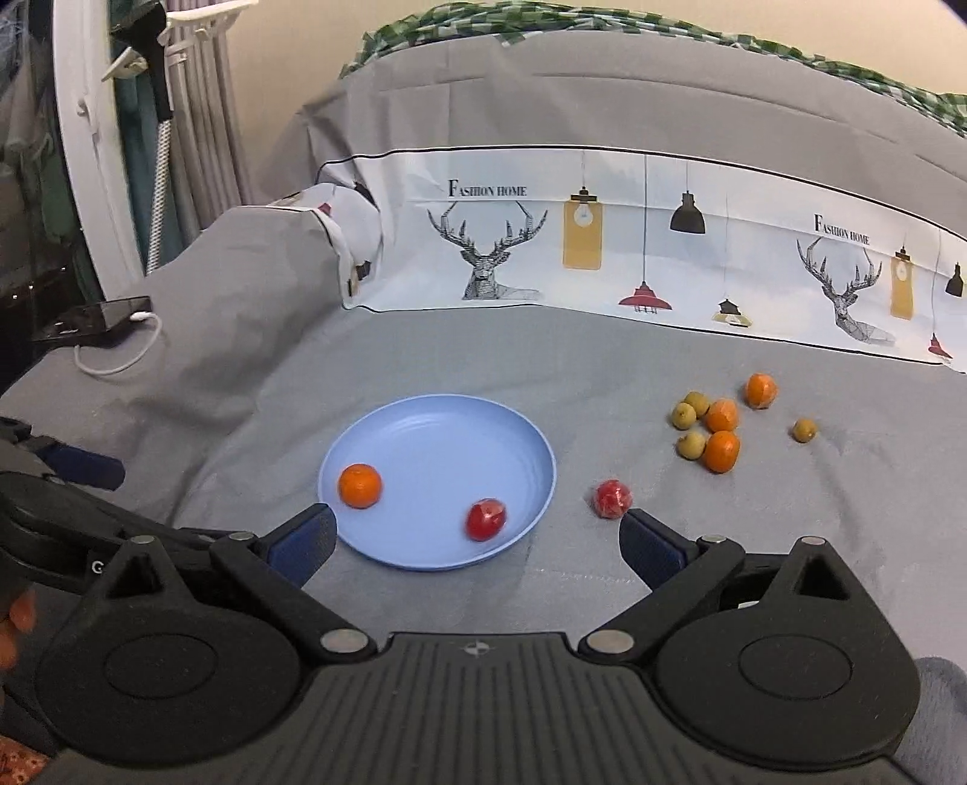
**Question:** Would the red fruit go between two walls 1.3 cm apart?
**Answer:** No.

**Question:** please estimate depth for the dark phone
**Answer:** 32.9 cm.

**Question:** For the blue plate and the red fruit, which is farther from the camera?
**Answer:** The blue plate.

